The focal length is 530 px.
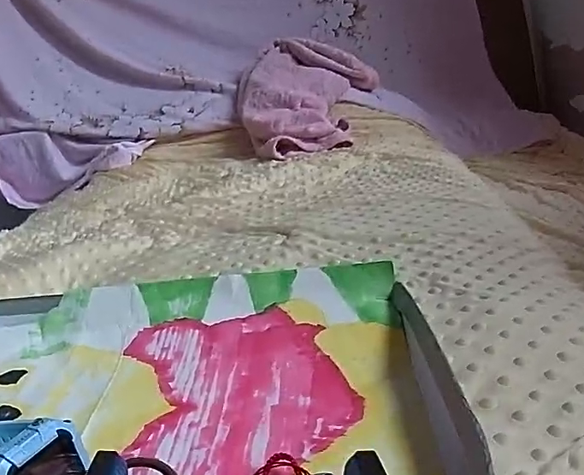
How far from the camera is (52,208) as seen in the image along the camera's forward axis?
0.89 m

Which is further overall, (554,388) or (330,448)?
(554,388)

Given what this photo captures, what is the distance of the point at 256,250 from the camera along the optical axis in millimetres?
519

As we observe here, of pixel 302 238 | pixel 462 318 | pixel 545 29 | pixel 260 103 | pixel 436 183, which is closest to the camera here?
pixel 462 318

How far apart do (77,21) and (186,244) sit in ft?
3.96

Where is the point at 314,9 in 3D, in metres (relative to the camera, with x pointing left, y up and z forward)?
(-0.084, 0.718, 1.547)

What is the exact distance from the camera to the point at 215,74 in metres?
1.40

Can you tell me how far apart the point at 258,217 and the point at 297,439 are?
44.8 centimetres

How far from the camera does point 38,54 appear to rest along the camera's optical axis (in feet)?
4.54

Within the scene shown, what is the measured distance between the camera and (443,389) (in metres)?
0.24

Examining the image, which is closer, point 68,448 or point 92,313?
point 68,448

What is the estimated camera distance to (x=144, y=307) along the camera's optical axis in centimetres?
35.8

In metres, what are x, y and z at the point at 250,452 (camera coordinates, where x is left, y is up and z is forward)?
(0.019, -0.102, 0.235)

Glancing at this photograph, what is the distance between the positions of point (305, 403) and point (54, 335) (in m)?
0.20

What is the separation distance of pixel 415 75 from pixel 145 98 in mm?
810

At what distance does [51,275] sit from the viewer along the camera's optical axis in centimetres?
48.6

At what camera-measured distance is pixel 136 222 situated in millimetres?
681
